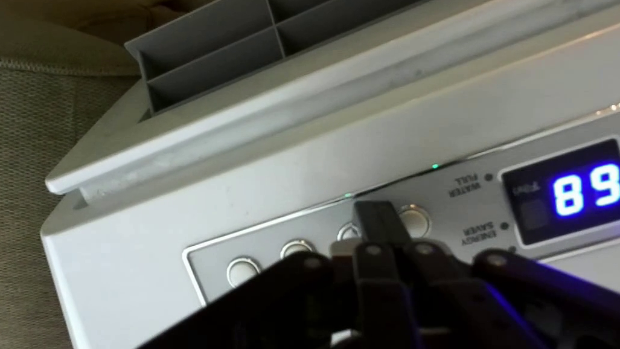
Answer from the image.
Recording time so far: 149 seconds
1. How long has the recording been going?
The recording has been going for 149 seconds.
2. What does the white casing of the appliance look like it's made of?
The white casing looks like it is made of plastic.
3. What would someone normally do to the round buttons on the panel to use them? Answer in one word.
Press
4. Okay, the blue-lit display at x=568, y=191 versus the spot at pixel x=23, y=112: which one's closer to the camera?
The blue-lit display at x=568, y=191.
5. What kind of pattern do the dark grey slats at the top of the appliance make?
The slats cross each other to form a grid of open compartments.
